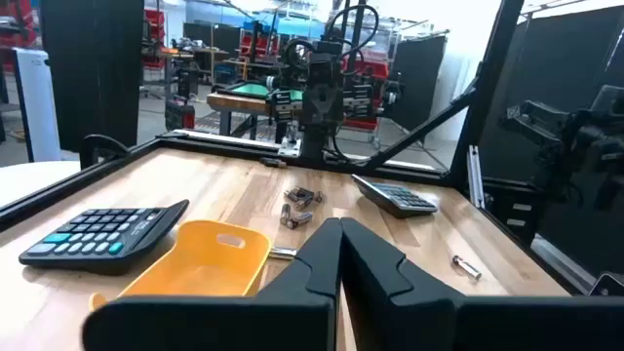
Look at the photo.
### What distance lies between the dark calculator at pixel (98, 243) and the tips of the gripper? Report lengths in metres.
0.342

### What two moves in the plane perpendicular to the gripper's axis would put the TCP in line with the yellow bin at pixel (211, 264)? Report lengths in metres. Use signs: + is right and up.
(-0.130, -0.162)

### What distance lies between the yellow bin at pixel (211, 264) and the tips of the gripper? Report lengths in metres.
0.295

